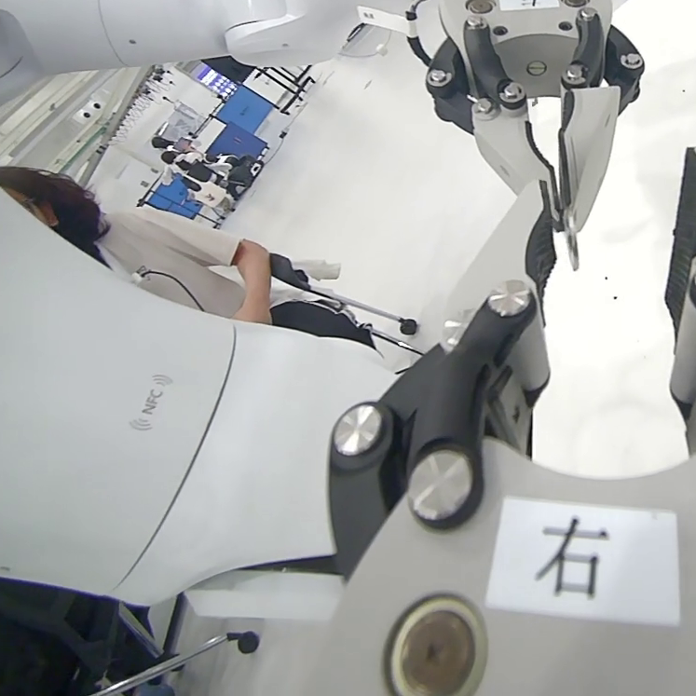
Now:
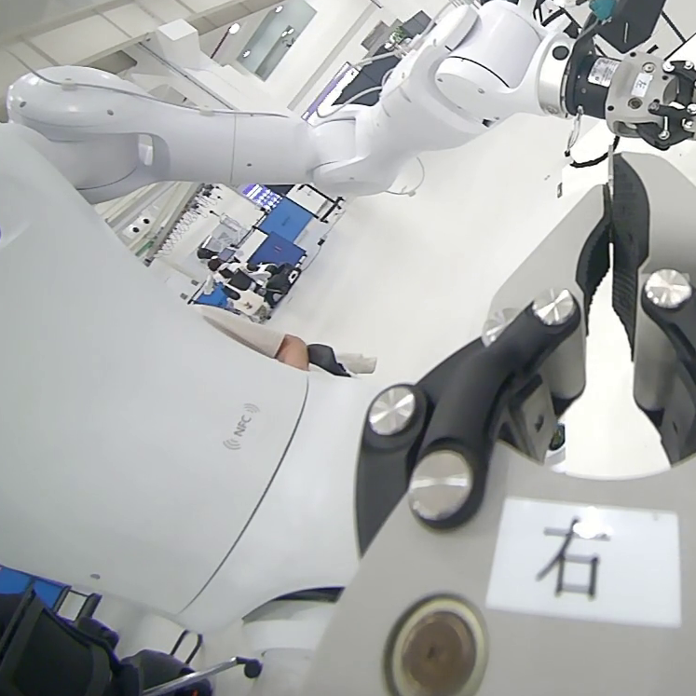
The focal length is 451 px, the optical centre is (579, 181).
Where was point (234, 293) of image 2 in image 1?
[194, 185]
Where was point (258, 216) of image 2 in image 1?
[215, 104]
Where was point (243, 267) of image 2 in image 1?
[202, 158]
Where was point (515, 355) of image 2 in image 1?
on the gripper
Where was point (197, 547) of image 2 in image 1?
[118, 529]
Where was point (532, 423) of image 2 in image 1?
on the gripper
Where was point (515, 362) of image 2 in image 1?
on the gripper
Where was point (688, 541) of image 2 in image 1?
on the gripper
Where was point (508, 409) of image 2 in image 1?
on the gripper
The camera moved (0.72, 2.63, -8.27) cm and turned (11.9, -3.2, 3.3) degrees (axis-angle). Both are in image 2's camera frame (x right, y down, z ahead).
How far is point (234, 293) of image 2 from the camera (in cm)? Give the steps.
Match in image 1: (194, 185)
Lens distortion: too large to triangulate
Depth ≈ 404.6 cm
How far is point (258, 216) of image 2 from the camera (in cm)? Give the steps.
Match in image 1: (215, 104)
Lens distortion: too large to triangulate
Depth ≈ 425.4 cm
